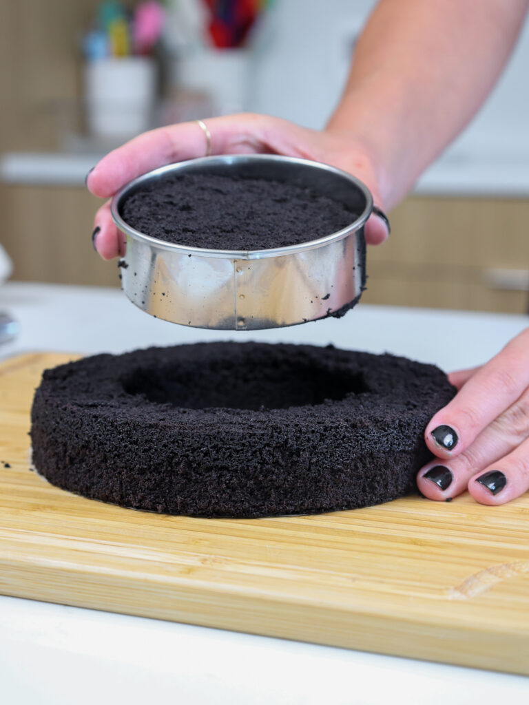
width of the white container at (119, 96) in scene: 0.10 m
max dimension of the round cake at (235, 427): 0.18 m
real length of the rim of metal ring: 0.11 m
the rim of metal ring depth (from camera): 0.46 m
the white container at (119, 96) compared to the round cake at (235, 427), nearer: the round cake
